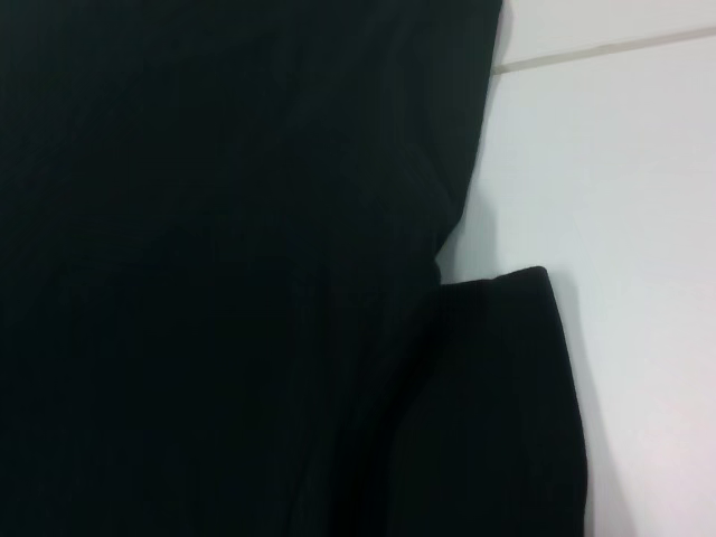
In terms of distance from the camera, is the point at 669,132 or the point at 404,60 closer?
the point at 669,132

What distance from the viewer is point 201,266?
307 millimetres

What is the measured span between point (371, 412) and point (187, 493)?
0.07 meters

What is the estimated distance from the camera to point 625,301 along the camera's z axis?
22.9 centimetres

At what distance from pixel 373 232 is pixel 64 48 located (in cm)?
31.7

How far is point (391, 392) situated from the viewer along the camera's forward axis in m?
0.24

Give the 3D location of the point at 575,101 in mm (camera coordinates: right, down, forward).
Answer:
(88, -71, 285)

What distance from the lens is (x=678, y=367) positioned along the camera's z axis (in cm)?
21.1

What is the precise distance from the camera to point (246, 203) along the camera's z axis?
1.052ft

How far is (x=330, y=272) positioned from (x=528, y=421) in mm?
101

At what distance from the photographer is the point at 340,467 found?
231 millimetres

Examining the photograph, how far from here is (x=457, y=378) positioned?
0.761ft

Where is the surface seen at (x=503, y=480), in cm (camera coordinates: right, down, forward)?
(4.2, 6.4, 20.8)

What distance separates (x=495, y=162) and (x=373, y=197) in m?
0.05

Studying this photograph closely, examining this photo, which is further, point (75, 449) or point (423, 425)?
point (75, 449)

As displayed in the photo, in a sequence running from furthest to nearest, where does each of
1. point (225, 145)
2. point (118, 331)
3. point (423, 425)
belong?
1. point (225, 145)
2. point (118, 331)
3. point (423, 425)

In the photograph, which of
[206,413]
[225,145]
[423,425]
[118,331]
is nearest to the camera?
[423,425]

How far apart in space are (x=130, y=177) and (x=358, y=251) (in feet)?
0.52

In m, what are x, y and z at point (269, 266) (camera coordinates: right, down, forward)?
(-0.041, -0.002, 0.291)

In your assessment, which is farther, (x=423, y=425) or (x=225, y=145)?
(x=225, y=145)

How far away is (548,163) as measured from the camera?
272 millimetres

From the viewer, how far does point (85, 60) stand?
1.479 feet

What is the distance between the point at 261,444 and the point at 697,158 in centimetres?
18.9
